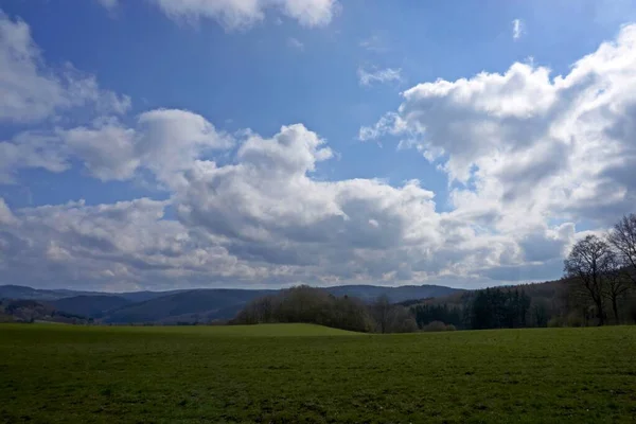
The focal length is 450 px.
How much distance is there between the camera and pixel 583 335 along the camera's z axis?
38188 millimetres

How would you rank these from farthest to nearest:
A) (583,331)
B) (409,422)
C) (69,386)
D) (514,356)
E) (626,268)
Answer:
1. (626,268)
2. (583,331)
3. (514,356)
4. (69,386)
5. (409,422)

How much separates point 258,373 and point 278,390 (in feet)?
17.1

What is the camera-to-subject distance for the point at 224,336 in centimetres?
6006

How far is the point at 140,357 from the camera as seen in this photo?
32.8m

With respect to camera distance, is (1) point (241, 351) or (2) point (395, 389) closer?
(2) point (395, 389)

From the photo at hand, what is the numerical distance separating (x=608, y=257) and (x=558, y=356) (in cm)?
5739

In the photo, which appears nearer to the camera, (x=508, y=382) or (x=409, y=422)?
(x=409, y=422)

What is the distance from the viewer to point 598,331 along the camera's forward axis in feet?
141

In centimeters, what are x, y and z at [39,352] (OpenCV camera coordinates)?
(-2237, 1129, 3594)

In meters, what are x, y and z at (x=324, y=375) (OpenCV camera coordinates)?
(0.35, 8.38, 22.88)

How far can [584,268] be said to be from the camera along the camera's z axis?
75.4 meters

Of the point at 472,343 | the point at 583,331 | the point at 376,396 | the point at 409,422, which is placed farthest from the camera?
the point at 583,331

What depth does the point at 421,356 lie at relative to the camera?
2862 cm

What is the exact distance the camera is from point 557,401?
51.1ft

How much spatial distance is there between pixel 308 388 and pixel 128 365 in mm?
15221

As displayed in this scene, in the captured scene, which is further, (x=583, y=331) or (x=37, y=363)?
(x=583, y=331)

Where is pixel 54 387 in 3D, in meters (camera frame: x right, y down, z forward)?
(-12.91, 8.60, 21.91)

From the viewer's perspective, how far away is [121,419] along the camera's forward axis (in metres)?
16.1

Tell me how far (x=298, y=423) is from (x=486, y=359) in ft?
48.4

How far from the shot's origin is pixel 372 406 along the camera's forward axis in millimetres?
16375

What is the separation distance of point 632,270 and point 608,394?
221ft

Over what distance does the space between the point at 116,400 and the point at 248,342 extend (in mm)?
28554
